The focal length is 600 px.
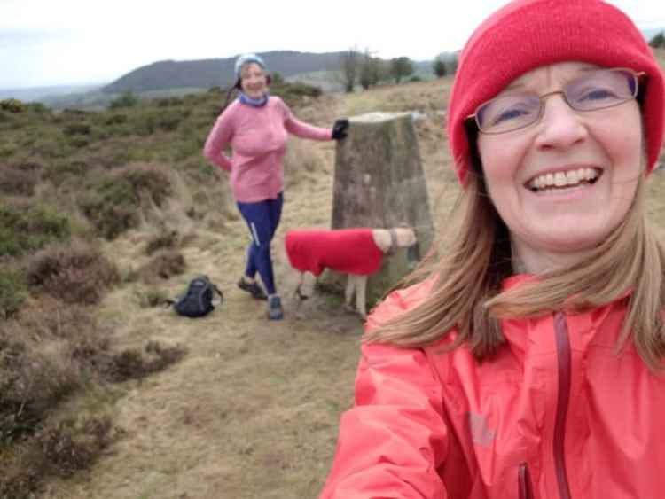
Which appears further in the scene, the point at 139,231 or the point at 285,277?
the point at 139,231

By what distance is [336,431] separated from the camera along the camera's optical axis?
11.5ft

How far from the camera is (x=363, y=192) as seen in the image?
4820 mm

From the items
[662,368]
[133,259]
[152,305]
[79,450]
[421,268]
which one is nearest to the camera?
[662,368]

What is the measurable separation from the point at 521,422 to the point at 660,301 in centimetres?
39

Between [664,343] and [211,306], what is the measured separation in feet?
14.3

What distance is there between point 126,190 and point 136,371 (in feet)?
15.7

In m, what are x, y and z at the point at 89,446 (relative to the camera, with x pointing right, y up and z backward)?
(-1.34, -1.09, -3.33)

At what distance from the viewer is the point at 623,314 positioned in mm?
1216

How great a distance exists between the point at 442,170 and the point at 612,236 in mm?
8719

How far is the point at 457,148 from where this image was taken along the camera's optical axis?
142 centimetres

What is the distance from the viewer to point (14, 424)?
345 centimetres

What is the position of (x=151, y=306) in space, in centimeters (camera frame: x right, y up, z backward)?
(-160, -50, -532)

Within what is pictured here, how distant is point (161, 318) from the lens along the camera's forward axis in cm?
506

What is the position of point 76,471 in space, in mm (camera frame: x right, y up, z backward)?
(-1357, -1176, -3205)

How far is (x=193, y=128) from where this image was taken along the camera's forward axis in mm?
14016

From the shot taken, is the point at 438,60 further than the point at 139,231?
Yes

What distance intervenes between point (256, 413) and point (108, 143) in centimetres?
1080

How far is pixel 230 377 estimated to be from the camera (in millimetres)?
4129

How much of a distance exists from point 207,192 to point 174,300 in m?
3.67

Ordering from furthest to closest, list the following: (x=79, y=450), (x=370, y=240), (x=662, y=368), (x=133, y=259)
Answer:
1. (x=133, y=259)
2. (x=370, y=240)
3. (x=79, y=450)
4. (x=662, y=368)

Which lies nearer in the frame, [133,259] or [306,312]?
[306,312]

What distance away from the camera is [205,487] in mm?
3100
